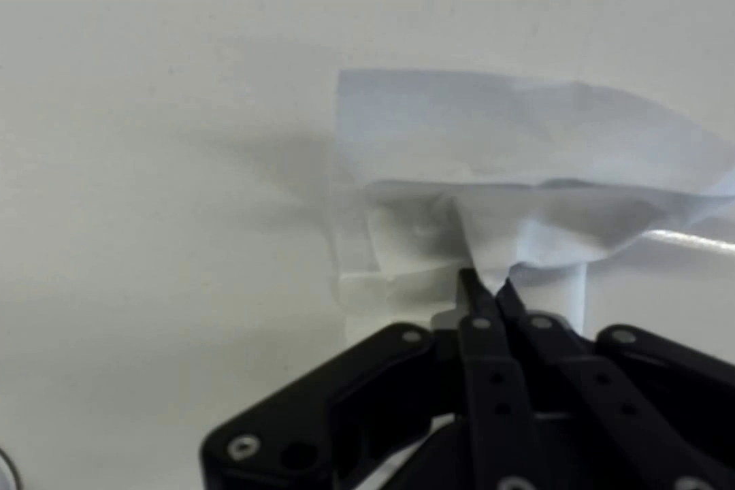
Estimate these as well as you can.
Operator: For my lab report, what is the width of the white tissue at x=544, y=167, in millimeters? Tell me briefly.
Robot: Width-wise, the white tissue at x=544, y=167 comes in at 59 mm.
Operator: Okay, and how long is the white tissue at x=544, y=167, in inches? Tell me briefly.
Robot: Physically, the white tissue at x=544, y=167 is about 5.1 in in length.
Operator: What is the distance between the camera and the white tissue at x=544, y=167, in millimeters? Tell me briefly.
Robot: Along the camera's viewing axis, the white tissue at x=544, y=167 is 156 mm out.
